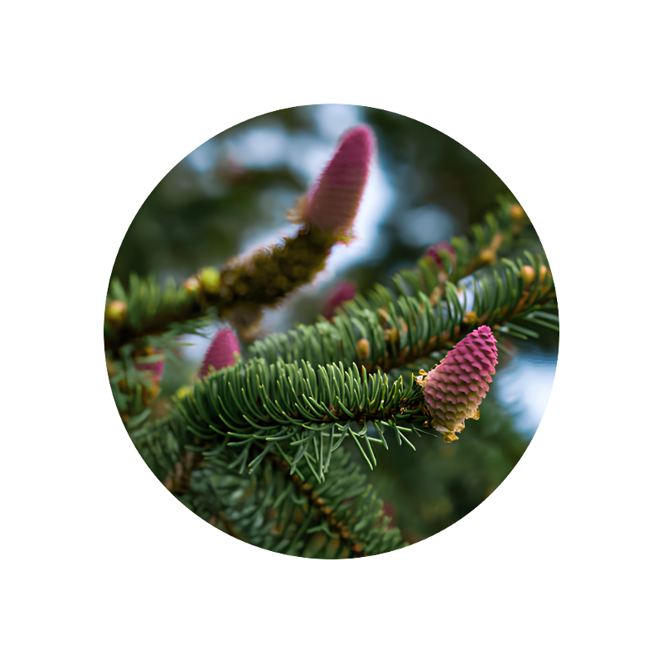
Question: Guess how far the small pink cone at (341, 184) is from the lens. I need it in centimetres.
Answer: 29.4 centimetres

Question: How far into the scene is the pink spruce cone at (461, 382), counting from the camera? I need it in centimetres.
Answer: 24.7 centimetres

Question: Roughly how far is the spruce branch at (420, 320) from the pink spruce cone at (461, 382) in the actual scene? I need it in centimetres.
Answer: 6.8 centimetres

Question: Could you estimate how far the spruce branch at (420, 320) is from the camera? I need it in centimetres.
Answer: 31.1 centimetres

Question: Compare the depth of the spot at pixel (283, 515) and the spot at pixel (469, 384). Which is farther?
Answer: The spot at pixel (283, 515)

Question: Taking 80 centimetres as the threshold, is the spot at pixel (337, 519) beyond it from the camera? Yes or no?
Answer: No

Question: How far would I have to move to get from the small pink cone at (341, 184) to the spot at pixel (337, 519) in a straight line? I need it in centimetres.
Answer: 15.6 centimetres

